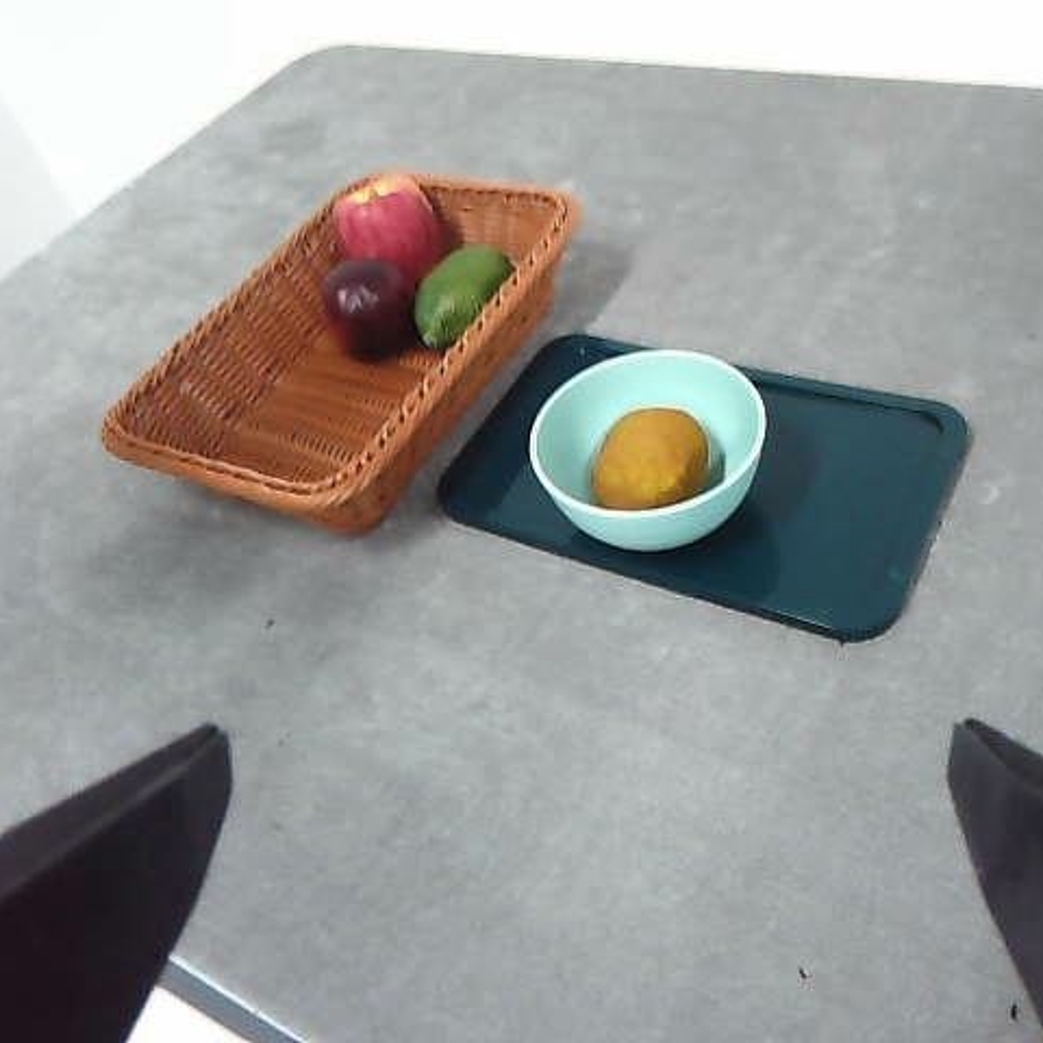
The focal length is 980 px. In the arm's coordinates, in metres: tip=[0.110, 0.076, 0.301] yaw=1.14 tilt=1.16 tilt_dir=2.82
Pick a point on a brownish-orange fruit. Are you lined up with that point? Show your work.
Brownish-orange fruit: at (652, 457)
Spot straight below the gripper: below the image
Offset right in the image ≈ -0.023 m
Offset up in the image ≈ 0.301 m
Image right, in the arm's axes = (cos(yaw), sin(yaw)) = (cos(1.14), sin(1.14)) = (0.418, 0.909)
Image up, in the arm's axes = (-sin(yaw), cos(yaw)) = (-0.909, 0.418)
Move = offset right * image right + offset up * image up = -0.023 * (0.418, 0.909) + 0.301 * (-0.909, 0.418) = (-0.283, 0.105) m
Goal = tip + move = (0.110, 0.076) + (-0.283, 0.105) = (-0.173, 0.181) m
Length of the move = sqrt((-0.283)^2 + 0.105^2) = 0.302 m
Lined up (within 0.02 m)? 0.302 >= 0.02, so no
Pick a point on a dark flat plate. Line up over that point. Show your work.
Dark flat plate: at (855, 511)
Spot straight below the gripper: below the image
Offset right in the image ≈ 0.074 m
Offset up in the image ≈ 0.292 m
Image right, in the arm's axes = (cos(yaw), sin(yaw)) = (cos(1.14), sin(1.14)) = (0.418, 0.909)
Image up, in the arm's axes = (-sin(yaw), cos(yaw)) = (-0.909, 0.418)
Move = offset right * image right + offset up * image up = 0.074 * (0.418, 0.909) + 0.292 * (-0.909, 0.418) = (-0.234, 0.189) m
Goal = tip + move = (0.110, 0.076) + (-0.234, 0.189) = (-0.124, 0.265) m
Length of the move = sqrt((-0.234)^2 + 0.189^2) = 0.301 m
Lined up before the move (within 0.02 m)? 0.301 >= 0.02, so no
